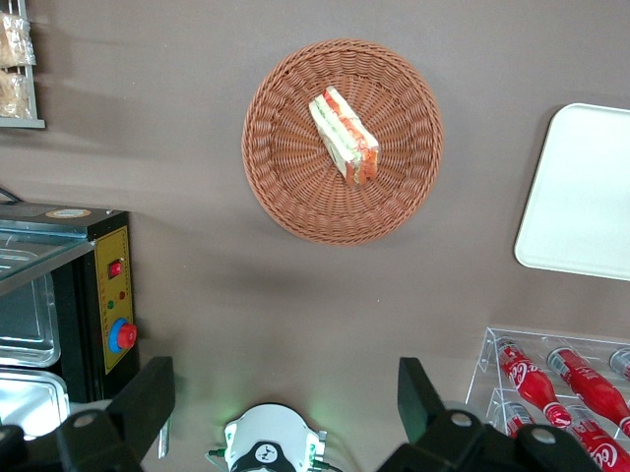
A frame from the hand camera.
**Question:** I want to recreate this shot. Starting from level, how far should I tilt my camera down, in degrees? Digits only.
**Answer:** 74

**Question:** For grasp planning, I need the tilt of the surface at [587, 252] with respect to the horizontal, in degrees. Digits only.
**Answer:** 0

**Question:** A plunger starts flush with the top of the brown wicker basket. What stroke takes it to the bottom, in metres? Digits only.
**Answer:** 0.046

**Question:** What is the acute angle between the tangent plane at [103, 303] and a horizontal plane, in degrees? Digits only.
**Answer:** 88

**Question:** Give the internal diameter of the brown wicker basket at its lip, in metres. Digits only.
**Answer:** 0.275

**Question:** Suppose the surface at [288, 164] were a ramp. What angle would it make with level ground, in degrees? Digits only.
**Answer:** 4

